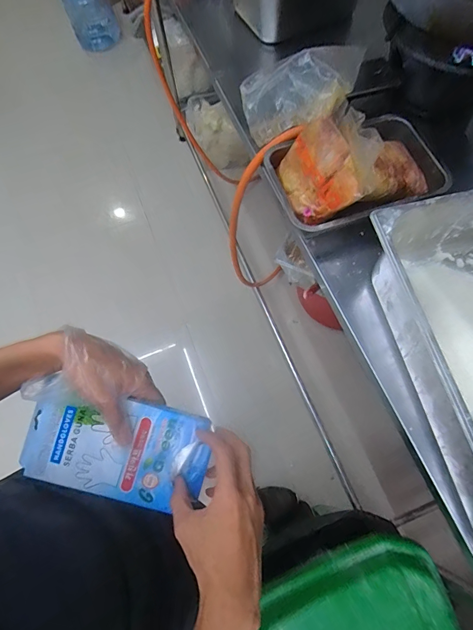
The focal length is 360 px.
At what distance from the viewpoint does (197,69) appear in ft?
6.00

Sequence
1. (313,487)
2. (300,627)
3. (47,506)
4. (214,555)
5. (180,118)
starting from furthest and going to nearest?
1. (180,118)
2. (313,487)
3. (300,627)
4. (47,506)
5. (214,555)

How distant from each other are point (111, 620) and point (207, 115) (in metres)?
1.93

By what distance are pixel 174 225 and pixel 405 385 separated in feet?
7.04

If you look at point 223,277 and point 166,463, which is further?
point 223,277

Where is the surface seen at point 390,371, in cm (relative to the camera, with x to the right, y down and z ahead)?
(27.5, 10.0, 64.5)

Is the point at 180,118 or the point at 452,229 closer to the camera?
the point at 452,229

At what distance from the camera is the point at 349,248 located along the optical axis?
711 millimetres

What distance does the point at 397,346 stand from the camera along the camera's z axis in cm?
60.6

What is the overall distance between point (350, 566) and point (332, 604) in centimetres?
6.6

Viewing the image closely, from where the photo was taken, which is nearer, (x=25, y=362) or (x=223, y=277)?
(x=25, y=362)

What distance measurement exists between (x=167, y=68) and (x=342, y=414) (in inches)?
76.44

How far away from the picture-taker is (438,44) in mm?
649

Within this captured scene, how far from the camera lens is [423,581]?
2.013ft

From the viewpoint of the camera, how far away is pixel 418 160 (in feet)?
2.30

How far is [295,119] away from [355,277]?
0.965 feet

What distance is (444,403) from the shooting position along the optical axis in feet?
1.64

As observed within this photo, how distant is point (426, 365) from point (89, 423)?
456mm

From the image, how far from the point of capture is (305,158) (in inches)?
25.22

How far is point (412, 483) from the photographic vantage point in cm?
138.0

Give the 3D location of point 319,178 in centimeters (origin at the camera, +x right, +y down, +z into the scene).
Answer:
(14.3, -23.5, 62.1)

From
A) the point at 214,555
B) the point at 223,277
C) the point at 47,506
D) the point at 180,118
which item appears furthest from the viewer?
the point at 223,277

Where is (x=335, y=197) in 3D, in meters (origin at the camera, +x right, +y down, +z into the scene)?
(0.169, -0.201, 0.617)
